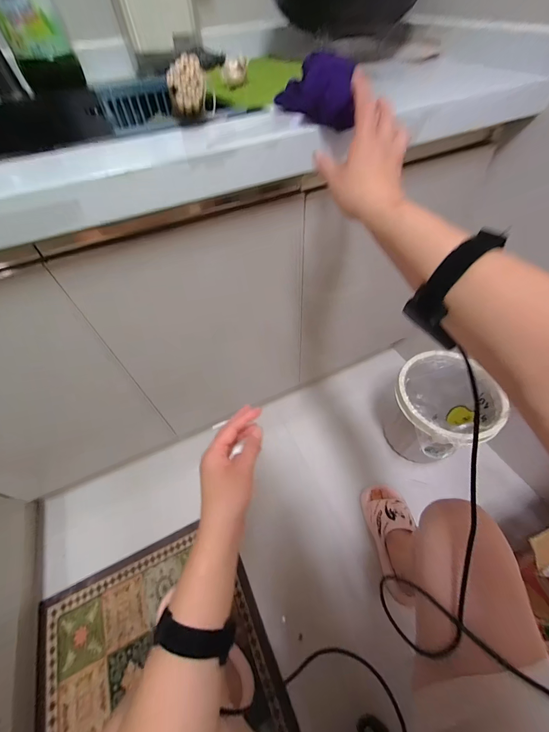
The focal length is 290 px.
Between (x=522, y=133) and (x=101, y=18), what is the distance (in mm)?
940

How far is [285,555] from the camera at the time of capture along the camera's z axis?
76.8 cm

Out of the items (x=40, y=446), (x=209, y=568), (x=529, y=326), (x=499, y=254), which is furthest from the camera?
(x=40, y=446)

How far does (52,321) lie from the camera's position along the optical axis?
1236 mm

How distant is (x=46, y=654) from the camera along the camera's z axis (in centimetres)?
69.1

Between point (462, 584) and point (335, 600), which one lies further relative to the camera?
point (335, 600)

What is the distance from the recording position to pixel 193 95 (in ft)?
1.175

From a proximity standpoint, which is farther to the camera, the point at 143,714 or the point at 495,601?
the point at 495,601

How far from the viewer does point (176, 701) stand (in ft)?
0.767

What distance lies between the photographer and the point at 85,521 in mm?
861

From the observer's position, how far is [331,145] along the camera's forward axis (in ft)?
1.286

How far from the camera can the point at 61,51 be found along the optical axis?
568 millimetres

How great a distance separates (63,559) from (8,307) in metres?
0.906

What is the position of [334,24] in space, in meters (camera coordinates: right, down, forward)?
(0.122, -0.694, 0.582)

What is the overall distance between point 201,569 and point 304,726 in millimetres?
651

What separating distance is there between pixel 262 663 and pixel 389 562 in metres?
0.368

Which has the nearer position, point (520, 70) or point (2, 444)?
point (520, 70)

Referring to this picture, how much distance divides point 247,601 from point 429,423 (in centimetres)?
62.4

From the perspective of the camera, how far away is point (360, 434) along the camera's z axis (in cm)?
98.2

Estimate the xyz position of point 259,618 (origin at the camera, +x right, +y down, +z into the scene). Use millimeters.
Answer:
(-36, 618, 700)

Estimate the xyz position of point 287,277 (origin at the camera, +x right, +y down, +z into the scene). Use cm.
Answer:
(3.3, -22.8, 74.1)

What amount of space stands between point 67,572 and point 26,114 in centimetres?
117.4

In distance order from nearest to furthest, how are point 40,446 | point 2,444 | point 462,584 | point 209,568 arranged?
point 209,568, point 462,584, point 2,444, point 40,446
